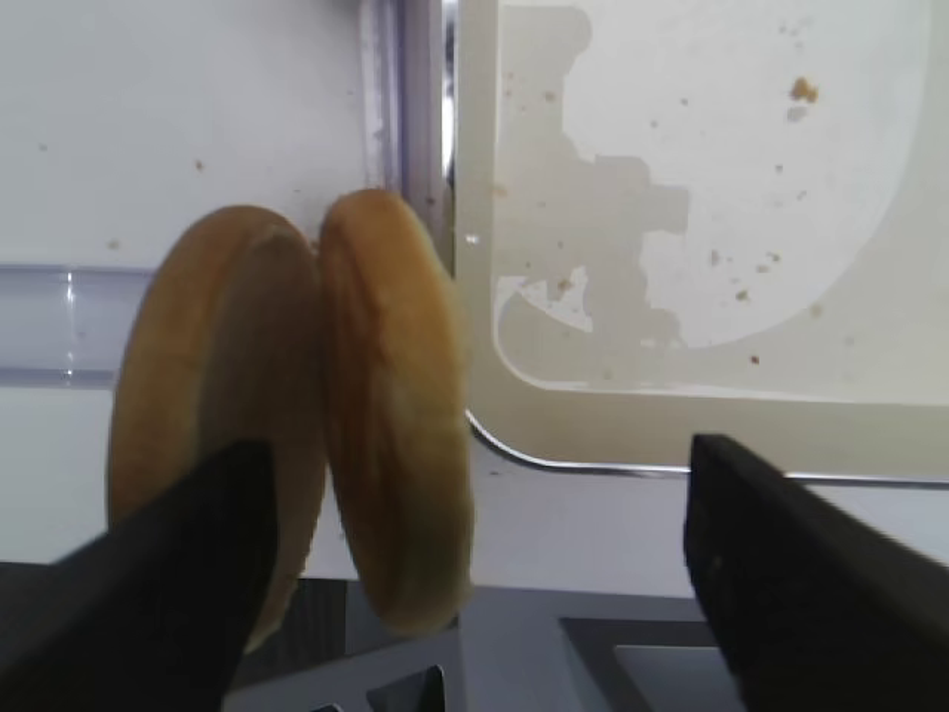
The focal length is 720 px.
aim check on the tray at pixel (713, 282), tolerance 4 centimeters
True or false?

false

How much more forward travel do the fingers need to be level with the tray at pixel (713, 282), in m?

around 0.076 meters

